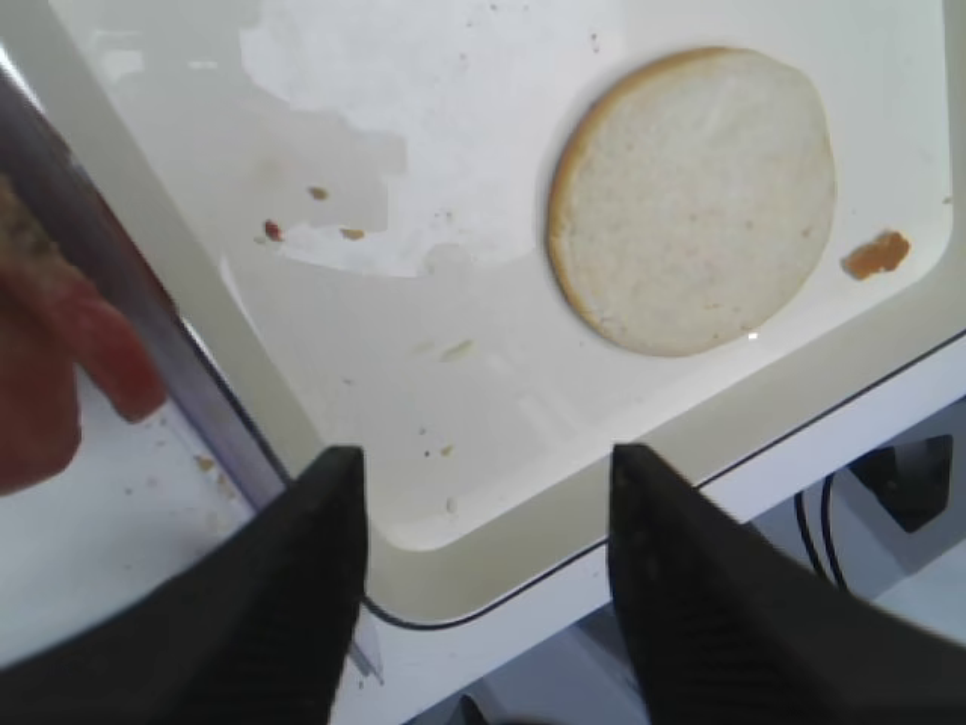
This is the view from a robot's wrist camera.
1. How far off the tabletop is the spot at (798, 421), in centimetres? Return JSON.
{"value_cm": 2.5}
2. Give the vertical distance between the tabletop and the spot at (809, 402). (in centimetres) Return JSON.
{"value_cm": 2.1}
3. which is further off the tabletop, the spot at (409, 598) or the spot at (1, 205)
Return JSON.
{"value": "spot at (1, 205)"}
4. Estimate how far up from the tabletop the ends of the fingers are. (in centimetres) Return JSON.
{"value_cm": 9.9}
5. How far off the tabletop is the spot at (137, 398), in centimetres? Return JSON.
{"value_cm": 5.3}
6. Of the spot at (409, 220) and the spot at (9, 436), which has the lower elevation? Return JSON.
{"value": "spot at (409, 220)"}
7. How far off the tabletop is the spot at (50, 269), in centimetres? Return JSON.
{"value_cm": 5.2}
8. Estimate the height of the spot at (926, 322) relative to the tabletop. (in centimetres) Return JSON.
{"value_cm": 1.8}
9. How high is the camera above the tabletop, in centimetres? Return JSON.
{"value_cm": 19.2}
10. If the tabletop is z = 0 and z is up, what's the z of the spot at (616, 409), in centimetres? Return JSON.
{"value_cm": 0.0}
